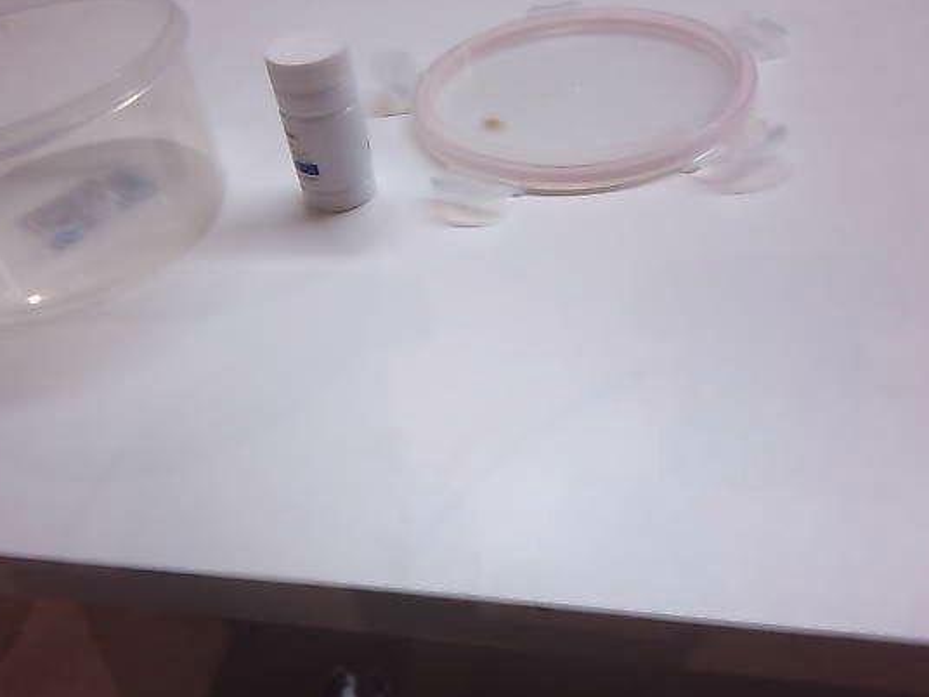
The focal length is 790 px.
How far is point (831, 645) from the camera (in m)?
0.179
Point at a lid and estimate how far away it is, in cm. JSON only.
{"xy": [584, 97], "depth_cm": 36.6}
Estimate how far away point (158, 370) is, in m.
0.274
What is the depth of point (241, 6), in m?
0.513
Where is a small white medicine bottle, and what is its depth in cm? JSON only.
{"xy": [324, 123], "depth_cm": 30.3}
